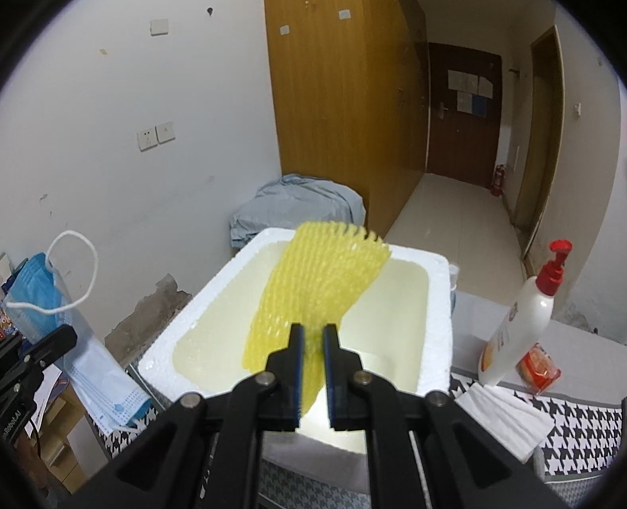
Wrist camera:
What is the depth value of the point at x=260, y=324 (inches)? Roughly 5.7 inches
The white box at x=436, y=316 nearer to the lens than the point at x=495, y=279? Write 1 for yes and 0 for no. 1
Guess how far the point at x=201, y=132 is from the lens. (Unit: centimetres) Roughly 93.5 centimetres
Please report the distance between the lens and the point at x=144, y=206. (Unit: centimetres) Roughly 81.1 centimetres
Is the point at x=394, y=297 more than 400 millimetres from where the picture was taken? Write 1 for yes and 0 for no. 0
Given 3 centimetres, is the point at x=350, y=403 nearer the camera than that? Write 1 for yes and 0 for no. 0
